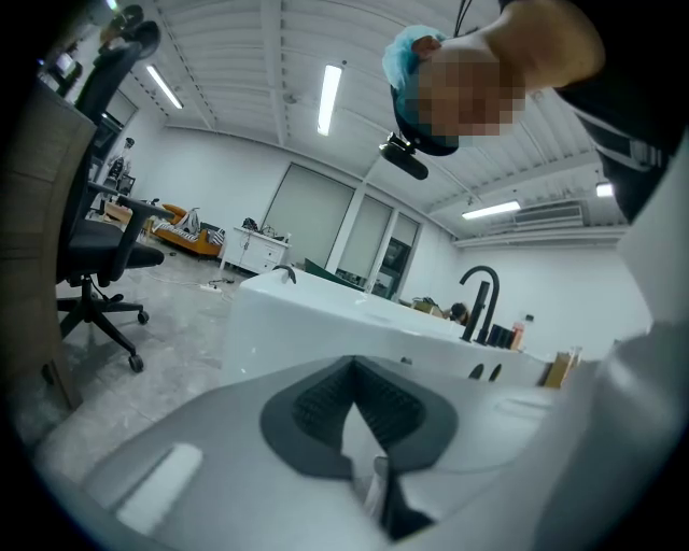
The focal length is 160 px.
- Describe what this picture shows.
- A fisheye view of a bright, white-walled room with a large white tub or basin, a black curved faucet, a black office chair, and a person in a blue hair cover leaning in from above, with a grey gripper in the foreground.
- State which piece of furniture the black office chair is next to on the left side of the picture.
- The black office chair is next to a wooden desk or cabinet.
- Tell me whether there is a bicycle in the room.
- No, there is no bicycle in view.
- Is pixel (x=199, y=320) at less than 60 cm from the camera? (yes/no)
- no
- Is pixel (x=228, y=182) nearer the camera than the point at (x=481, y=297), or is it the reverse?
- the point at (x=481, y=297)
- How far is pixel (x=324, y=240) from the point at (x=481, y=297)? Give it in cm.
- roughly 309 cm
